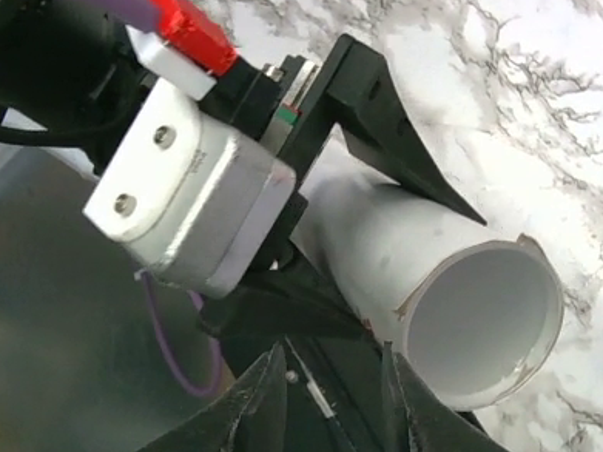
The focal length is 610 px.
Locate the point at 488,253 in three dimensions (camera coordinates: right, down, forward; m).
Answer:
(0.064, 0.009, 0.204)

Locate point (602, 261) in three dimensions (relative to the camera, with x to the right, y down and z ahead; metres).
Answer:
(0.224, 0.026, 0.431)

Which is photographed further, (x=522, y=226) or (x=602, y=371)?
(x=522, y=226)

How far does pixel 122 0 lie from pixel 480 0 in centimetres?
47.3

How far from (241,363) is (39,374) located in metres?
0.253

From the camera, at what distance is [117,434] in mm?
587

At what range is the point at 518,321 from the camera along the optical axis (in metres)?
0.219

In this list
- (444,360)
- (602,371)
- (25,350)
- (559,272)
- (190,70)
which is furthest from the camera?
(25,350)

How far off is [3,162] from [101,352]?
0.296m

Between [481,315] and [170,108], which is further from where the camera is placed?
[481,315]

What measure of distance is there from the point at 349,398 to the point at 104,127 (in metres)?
0.331

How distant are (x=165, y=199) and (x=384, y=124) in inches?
4.14

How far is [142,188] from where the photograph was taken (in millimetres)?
156

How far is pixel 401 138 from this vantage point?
240 millimetres

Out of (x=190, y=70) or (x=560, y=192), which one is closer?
(x=190, y=70)

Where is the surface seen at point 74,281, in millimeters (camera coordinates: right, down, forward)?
(-241, 61, 666)

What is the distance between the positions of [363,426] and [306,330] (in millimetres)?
265

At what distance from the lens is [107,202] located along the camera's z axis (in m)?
0.163

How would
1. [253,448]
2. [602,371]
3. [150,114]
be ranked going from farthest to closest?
[602,371]
[150,114]
[253,448]

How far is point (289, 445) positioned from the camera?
503 mm

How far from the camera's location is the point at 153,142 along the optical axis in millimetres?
160

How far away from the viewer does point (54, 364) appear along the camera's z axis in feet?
2.130

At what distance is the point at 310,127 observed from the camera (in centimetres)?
21.6
